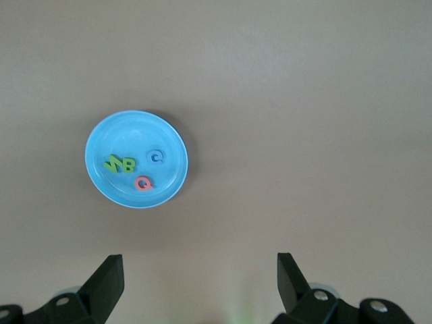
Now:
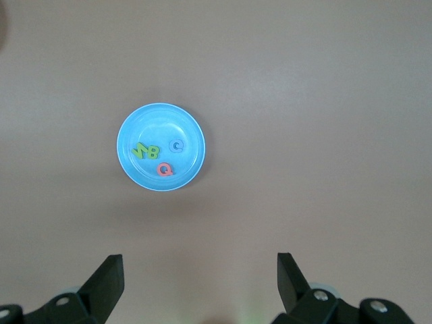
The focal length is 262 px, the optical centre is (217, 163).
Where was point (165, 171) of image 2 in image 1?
[144, 186]
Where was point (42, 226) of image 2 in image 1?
[11, 248]
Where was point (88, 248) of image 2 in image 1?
[67, 267]
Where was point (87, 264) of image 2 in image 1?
[68, 283]
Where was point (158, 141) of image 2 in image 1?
[133, 152]
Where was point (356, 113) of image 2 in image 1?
[357, 113]
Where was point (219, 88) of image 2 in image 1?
[201, 89]
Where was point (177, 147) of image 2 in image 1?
[156, 159]
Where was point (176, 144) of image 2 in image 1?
[154, 156]
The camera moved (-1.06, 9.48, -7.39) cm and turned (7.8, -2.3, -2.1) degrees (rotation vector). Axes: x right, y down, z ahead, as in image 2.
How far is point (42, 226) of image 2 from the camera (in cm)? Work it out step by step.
In image 1: (11, 248)
Lens distortion: small
Without the rotation = (11, 248) rotated by (-7.8, 2.3, 2.1) degrees = (14, 278)
Disparity in y = 278 - 226 = 52 px
Pixels from centre = 278 - 163 = 115 px
Depth = (focal length * move down - pixels from centre * move ahead) / disparity = (262 * 9.48 - 115 * (-7.39)) / 52 = (2483.76 - (-849.85)) / 52 = 3333.61 / 52 = 64.1 cm
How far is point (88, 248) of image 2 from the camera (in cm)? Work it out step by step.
In image 1: (67, 267)
Lens distortion: small
Without the rotation = (67, 267) rotated by (-7.8, 2.3, 2.1) degrees = (67, 302)
Disparity in y = 302 - 248 = 54 px
Pixels from centre = 302 - 163 = 139 px
Depth = (focal length * move down - pixels from centre * move ahead) / disparity = (262 * 9.48 - 139 * (-7.39)) / 54 = (2483.76 - (-1027.21)) / 54 = 3510.97 / 54 = 65.0 cm
